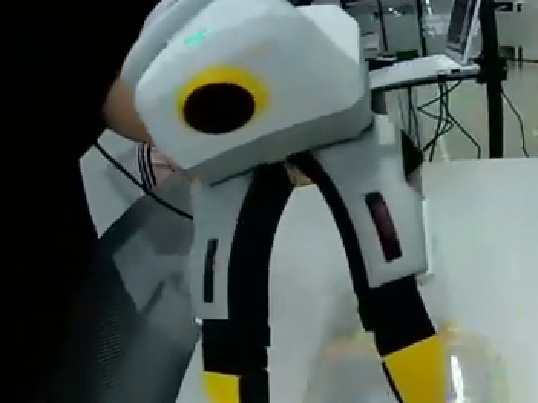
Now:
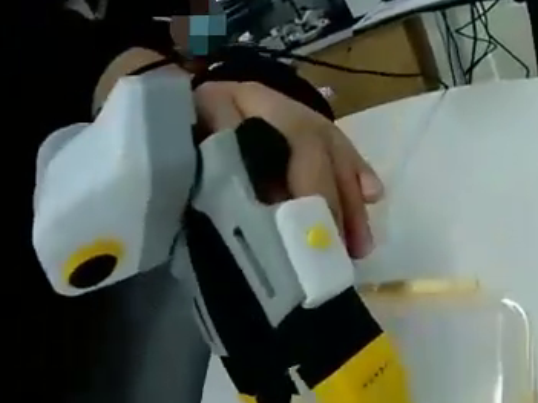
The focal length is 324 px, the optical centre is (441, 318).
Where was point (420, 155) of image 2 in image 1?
hidden
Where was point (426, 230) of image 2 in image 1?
hidden
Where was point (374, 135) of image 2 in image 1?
hidden
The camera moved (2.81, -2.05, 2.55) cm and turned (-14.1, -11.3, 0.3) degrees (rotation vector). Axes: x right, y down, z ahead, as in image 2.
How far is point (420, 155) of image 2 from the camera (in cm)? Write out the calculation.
Same point in image 1: hidden, so can't triangulate
Depth by eye ≈ 32.4 cm
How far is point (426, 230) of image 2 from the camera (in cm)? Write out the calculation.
Same point in image 1: hidden, so can't triangulate
Depth by eye ≈ 27.0 cm
